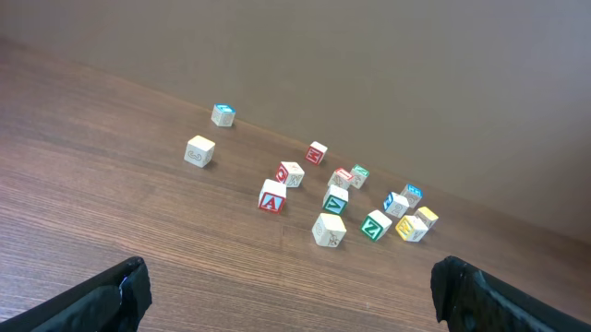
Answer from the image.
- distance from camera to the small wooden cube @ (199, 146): 16.0 in
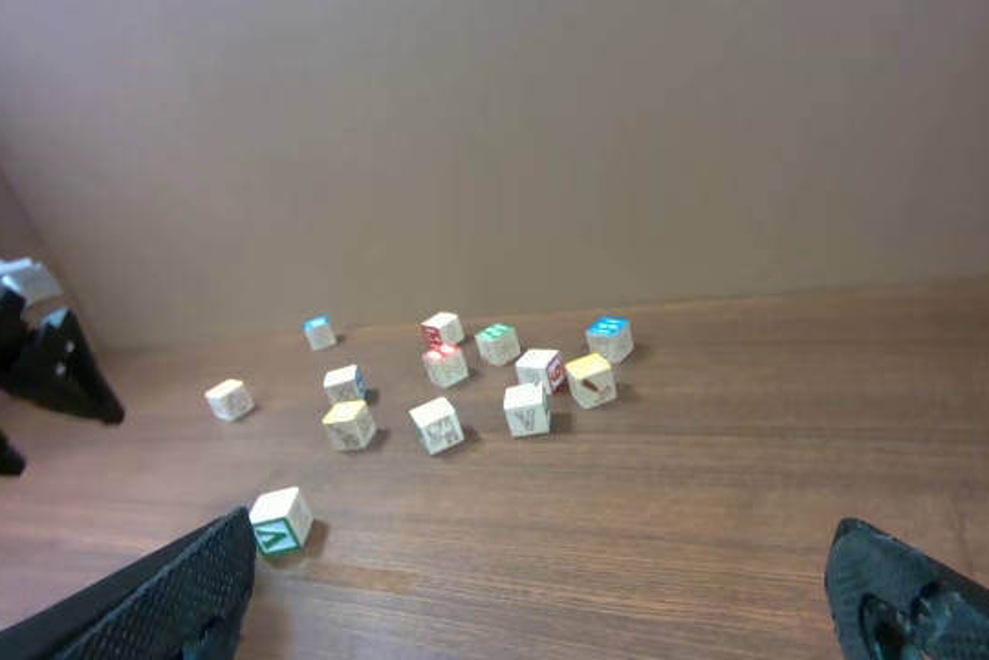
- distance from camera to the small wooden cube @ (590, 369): 18.5 in
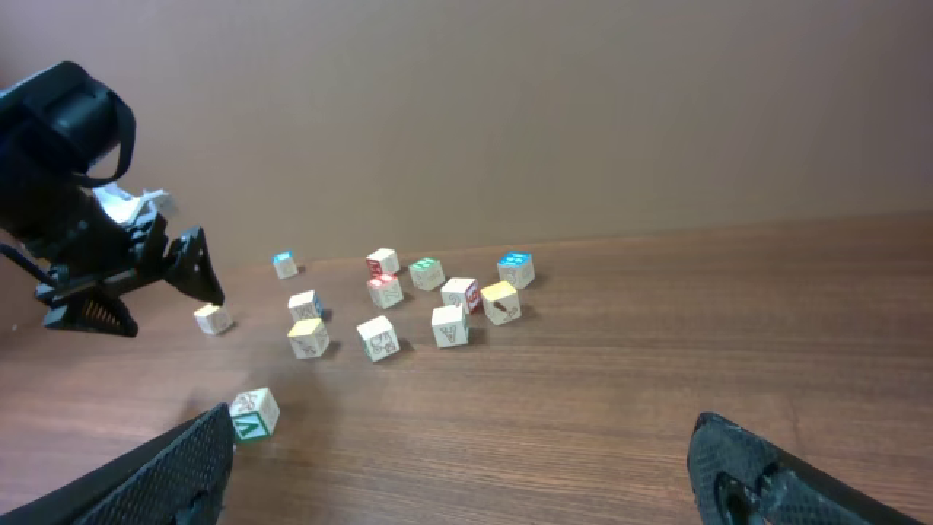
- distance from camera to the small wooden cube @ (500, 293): 18.5 in
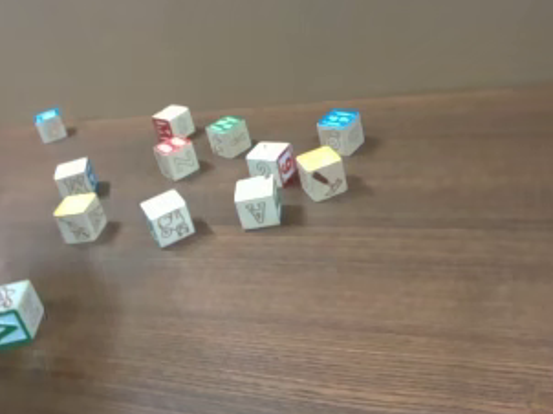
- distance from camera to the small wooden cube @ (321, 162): 18.5 in
